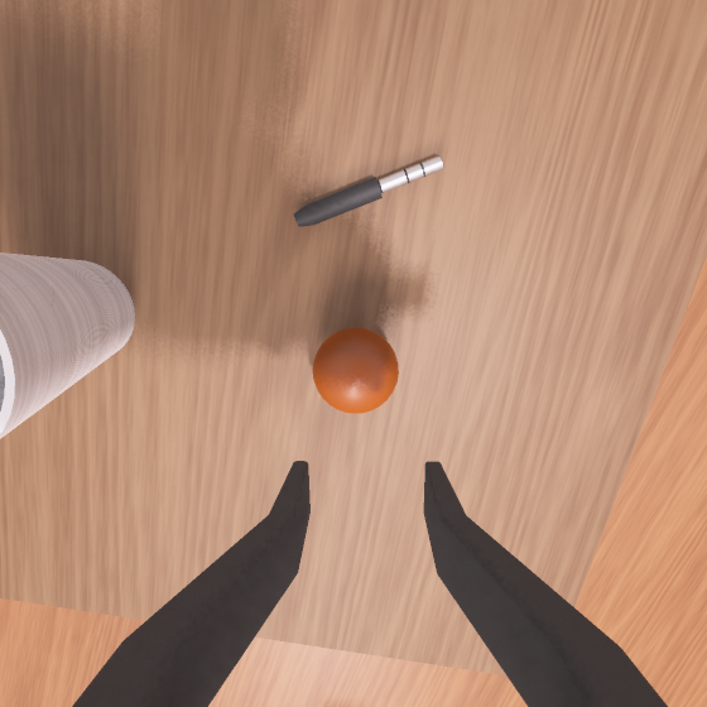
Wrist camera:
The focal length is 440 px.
Question: how much further forward from the fingertips to the cup
I need it in m.
Answer: About 0.037 meters.

Question: Moving forward 0.16 meters along where it's aimed, does the hand stay short of the plug?
Answer: No.

Question: Where does the ball sit laterally compared with the fingertips? I need it in m.
Answer: 0.005 meters to the left.

Question: How far forward must the end effector still travel before its fingertips draw even with the ball? I need it in m.
Answer: About 0.067 meters.

Question: Fingertip proximity: the spot at [355, 24] or the spot at [106, 573]?
Answer: The spot at [355, 24].

Question: hmm, the cup... left of my hand or right?
Answer: Left.

Question: What's the spacing between the jaw tips and the spot at [630, 261]? I need it in m.
Answer: About 0.174 meters.

